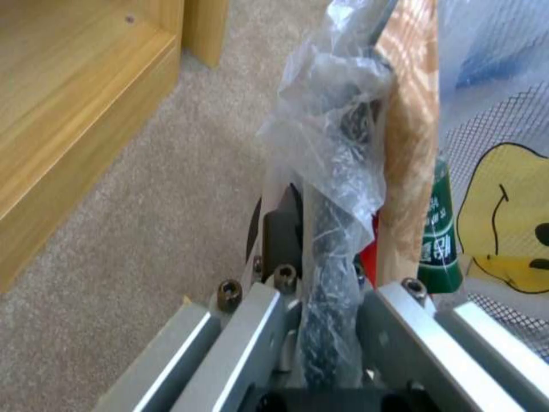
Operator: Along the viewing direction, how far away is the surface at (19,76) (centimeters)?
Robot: Looks like 36.7 cm.
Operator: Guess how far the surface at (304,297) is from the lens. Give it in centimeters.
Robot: Estimated at 9.9 cm.
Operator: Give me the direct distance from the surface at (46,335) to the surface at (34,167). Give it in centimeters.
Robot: Approximately 15.8 cm.
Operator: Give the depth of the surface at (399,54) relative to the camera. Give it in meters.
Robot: I'd estimate 0.097 m.
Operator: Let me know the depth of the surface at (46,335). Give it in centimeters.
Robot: I'd estimate 34.8 cm.
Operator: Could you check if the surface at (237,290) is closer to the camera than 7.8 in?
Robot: yes
